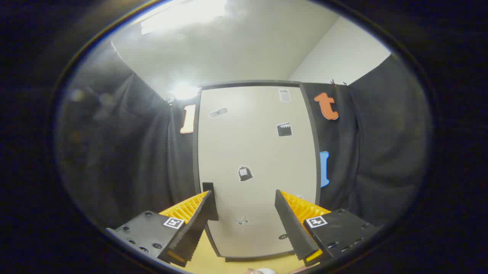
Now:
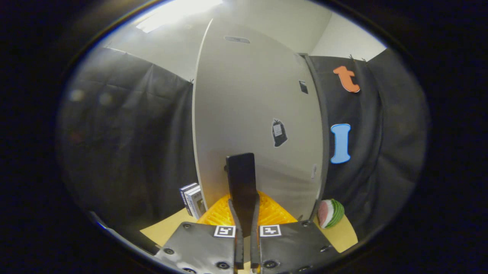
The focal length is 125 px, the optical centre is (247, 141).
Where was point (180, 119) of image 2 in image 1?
[152, 142]
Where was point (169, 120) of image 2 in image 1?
[142, 142]
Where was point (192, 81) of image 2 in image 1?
[168, 101]
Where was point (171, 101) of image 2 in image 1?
[143, 119]
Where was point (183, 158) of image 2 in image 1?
[154, 183]
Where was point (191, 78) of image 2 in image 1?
[168, 98]
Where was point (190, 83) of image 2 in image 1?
[166, 103]
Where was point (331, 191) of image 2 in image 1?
hidden
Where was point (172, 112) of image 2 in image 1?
[145, 133]
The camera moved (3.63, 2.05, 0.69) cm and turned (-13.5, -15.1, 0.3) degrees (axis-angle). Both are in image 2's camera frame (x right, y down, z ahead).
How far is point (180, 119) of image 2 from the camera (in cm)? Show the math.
Same point in image 1: (152, 142)
Lens distortion: too large to triangulate
Depth by eye ≈ 93.2 cm
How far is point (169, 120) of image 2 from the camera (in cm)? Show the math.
Same point in image 1: (142, 142)
Lens distortion: too large to triangulate
Depth by eye ≈ 83.6 cm
